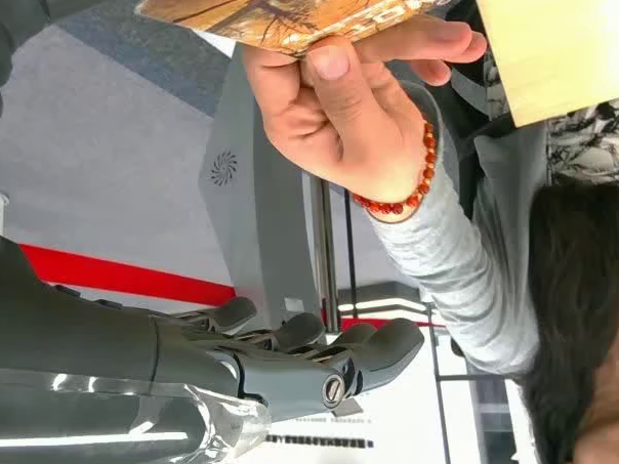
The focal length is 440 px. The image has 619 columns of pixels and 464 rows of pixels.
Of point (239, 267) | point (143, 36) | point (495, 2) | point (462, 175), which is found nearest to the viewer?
point (495, 2)

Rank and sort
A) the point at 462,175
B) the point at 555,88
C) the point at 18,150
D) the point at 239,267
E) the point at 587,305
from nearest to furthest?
1. the point at 555,88
2. the point at 587,305
3. the point at 462,175
4. the point at 239,267
5. the point at 18,150

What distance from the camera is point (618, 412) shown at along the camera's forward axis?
1.998ft

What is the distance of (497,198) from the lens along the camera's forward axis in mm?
660

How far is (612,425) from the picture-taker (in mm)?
590

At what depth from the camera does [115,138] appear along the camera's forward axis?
6.485ft

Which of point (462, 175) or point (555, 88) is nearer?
point (555, 88)

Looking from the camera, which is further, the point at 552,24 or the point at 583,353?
the point at 583,353

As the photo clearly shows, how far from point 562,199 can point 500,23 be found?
356mm

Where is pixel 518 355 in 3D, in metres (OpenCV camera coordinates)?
(0.295, 0.176, 0.639)

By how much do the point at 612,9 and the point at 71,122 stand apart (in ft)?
6.378

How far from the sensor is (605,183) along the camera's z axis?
0.642 m

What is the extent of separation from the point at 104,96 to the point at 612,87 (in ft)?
5.532

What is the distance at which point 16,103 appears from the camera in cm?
167.4

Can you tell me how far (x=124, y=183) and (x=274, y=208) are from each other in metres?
1.663

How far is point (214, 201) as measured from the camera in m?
1.136

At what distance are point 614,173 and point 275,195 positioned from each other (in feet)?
2.275

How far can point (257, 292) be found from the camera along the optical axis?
0.981 m

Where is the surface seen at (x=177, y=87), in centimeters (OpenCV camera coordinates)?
(-50.3, -55.2, 165.8)

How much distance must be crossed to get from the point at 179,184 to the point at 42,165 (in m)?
0.699

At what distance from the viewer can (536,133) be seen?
0.629 metres

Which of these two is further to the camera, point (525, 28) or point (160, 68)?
point (160, 68)

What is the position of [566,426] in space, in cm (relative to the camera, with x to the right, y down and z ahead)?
(36.3, 27.6, 63.8)
